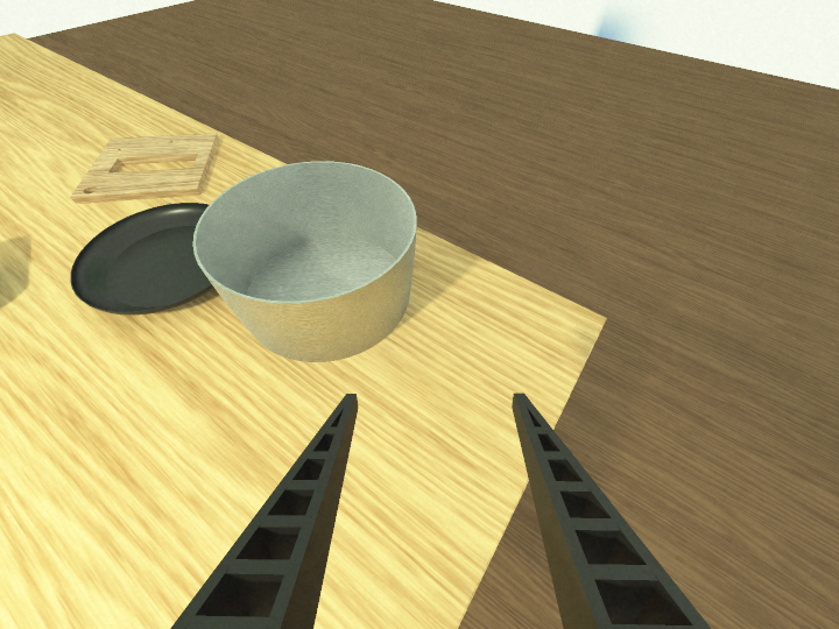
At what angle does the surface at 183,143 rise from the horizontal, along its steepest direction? 0 degrees.
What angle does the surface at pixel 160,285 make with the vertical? 90 degrees.
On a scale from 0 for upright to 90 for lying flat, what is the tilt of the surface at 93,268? 57 degrees.
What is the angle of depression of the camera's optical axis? 53 degrees.
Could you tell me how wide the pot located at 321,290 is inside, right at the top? 25 cm.
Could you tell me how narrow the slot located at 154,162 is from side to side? 5 cm.
